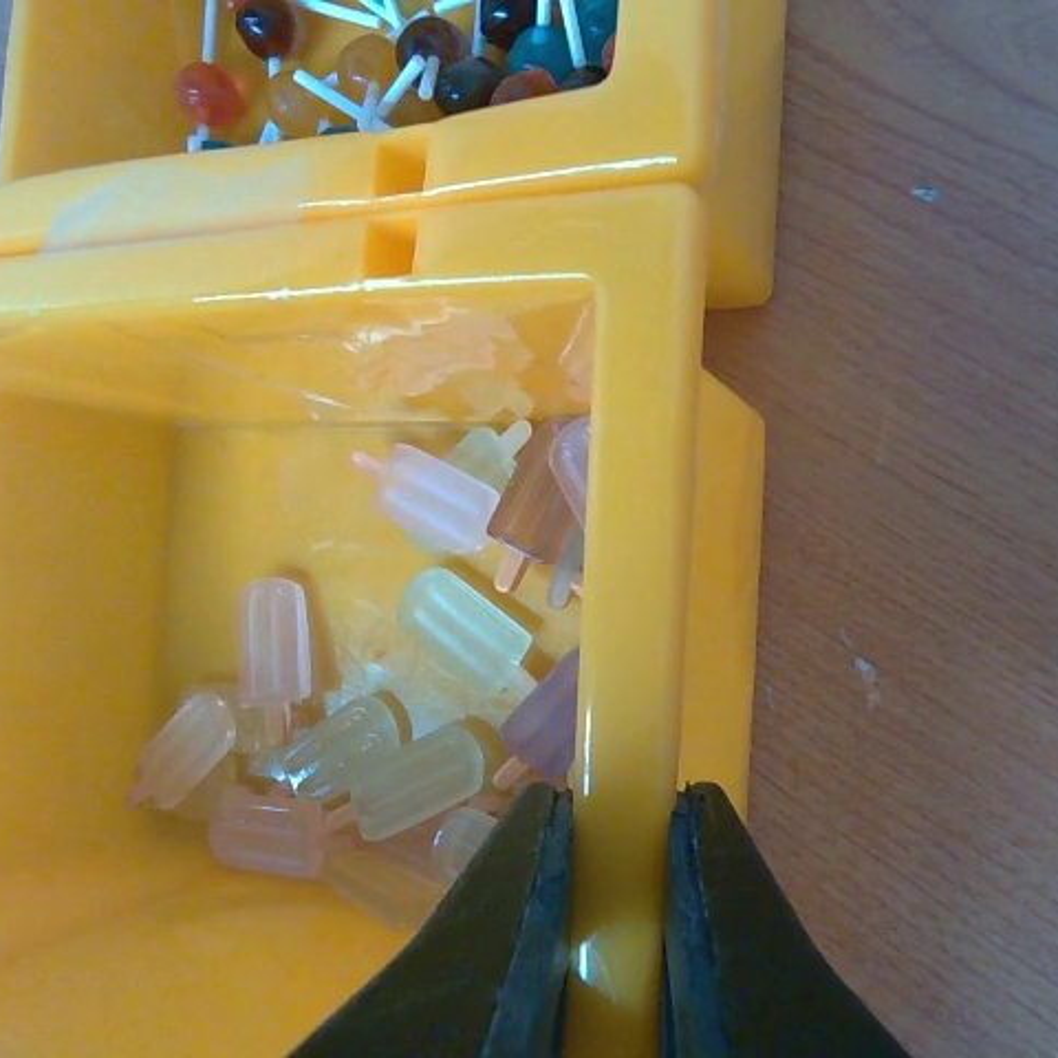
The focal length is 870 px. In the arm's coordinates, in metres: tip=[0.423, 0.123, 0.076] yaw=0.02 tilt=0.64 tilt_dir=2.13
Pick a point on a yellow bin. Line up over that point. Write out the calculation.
Yellow bin: pixel (166, 397)
Going straight down, the gripper lands at: (720, 770)
Gap right in the image ≈ -0.112 m
Gap up in the image ≈ 0.065 m
Image right, in the arm's axes = (cos(yaw), sin(yaw)) = (cos(0.02), sin(0.02)) = (1.000, 0.020)
Image up, in the arm's axes = (-sin(yaw), cos(yaw)) = (-0.020, 1.000)
Move = gap right × image right + gap up × image up = -0.112 × (1.000, 0.020) + 0.065 × (-0.020, 1.000) = (-0.113, 0.063) m
Target = tip + move = (0.423, 0.123) + (-0.113, 0.063) = (0.310, 0.186) m
Distance to move = √((-0.113)² + 0.063²) = 0.129 m
Lined up before moving (within 0.02 m)? 0.129 ≥ 0.02, so no
